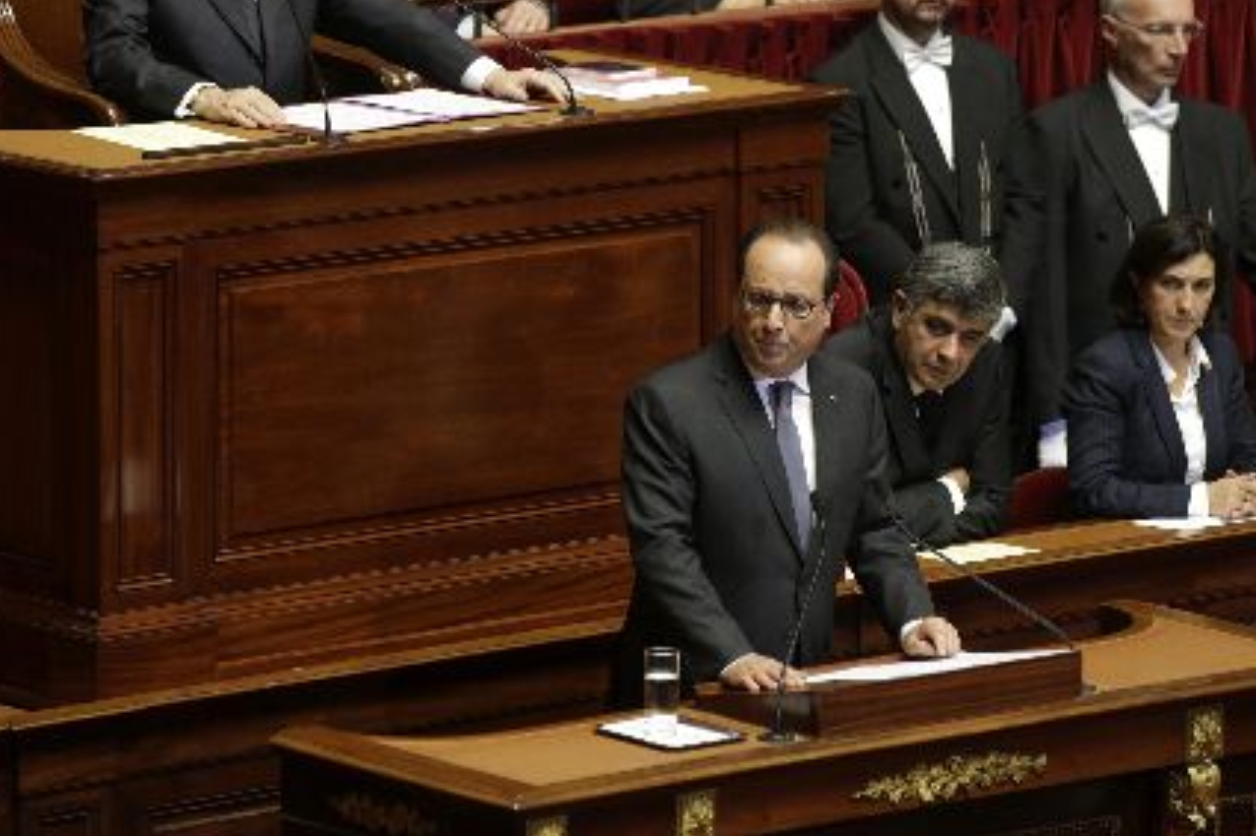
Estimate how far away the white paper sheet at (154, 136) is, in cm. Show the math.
Edges: (89, 138), (252, 138)
Actual size across the view ≈ 24.6 cm
Size in the image = 252 - 89 = 163 px
Focal length ≈ 9550 px
Depth = focal length · actual size / size in the image = 9550 · 24.6 / 163 = 1441.3 cm
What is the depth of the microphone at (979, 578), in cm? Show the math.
Edges: (896, 519), (1070, 643)
Actual size across the view ≈ 31.6 cm
Size in the image = √((1070 - 896)² + (643 - 519)²) = 214 px
Depth = focal length · actual size / size in the image = 9550 · 31.6 / 214 = 1410.2 cm
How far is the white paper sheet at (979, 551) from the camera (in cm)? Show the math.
Edges: (923, 557), (1034, 548)
Actual size across the view ≈ 18.3 cm
Size in the image = √((1034 - 923)² + (557 - 548)²) = 111 px
Depth = focal length · actual size / size in the image = 9550 · 18.3 / 111 = 1574.5 cm
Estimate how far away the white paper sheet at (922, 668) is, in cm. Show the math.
Edges: (803, 680), (1073, 650)
Actual size across the view ≈ 38.1 cm
Size in the image = √((1073 - 803)² + (680 - 650)²) = 272 px
Depth = focal length · actual size / size in the image = 9550 · 38.1 / 272 = 1337.7 cm
